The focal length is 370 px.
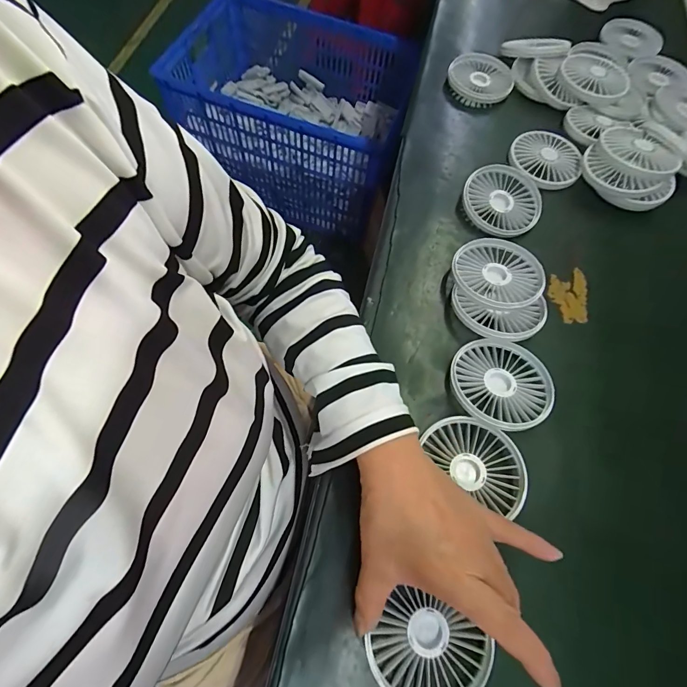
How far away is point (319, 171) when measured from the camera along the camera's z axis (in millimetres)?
1045

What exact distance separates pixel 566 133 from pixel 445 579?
528 mm

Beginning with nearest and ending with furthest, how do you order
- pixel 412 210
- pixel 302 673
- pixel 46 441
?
pixel 46 441 < pixel 302 673 < pixel 412 210

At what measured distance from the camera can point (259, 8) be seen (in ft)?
3.50

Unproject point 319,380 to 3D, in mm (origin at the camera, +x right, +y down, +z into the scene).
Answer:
(-17, 27, 271)

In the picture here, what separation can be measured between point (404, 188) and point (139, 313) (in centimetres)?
35.6

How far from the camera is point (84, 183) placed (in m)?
0.16

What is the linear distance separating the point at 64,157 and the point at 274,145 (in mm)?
995

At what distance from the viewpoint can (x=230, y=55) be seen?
1207 mm

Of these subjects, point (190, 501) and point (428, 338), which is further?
point (428, 338)

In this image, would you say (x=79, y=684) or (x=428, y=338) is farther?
(x=428, y=338)

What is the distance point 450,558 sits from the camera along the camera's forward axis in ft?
0.73

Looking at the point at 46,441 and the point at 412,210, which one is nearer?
the point at 46,441

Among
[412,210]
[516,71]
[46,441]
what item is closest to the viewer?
[46,441]

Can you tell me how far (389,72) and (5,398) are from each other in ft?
4.39

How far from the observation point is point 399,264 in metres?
0.40

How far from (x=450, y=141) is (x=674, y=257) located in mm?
294

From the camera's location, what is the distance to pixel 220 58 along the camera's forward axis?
122.3 centimetres

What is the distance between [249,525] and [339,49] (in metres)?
1.36

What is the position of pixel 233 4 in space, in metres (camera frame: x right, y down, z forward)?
(-0.321, -0.991, 1.090)

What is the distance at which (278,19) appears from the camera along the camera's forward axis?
108.2 cm

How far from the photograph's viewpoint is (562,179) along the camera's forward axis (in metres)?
0.45

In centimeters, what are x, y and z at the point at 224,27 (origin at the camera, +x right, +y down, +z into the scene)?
(-36.7, -97.8, 115.3)
